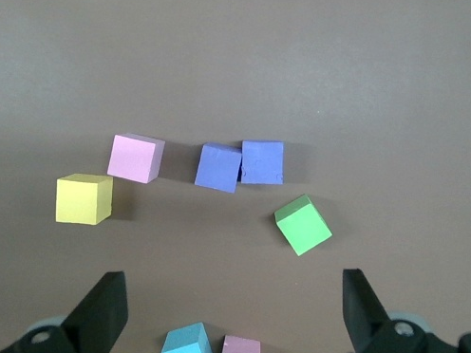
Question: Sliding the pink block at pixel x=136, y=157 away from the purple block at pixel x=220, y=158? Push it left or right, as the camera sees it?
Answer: left

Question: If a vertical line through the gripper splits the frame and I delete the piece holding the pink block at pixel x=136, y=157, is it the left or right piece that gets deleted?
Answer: left

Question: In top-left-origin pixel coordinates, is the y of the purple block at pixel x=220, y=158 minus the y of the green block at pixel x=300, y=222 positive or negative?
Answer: negative

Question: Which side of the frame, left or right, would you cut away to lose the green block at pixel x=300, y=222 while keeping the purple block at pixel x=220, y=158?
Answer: right

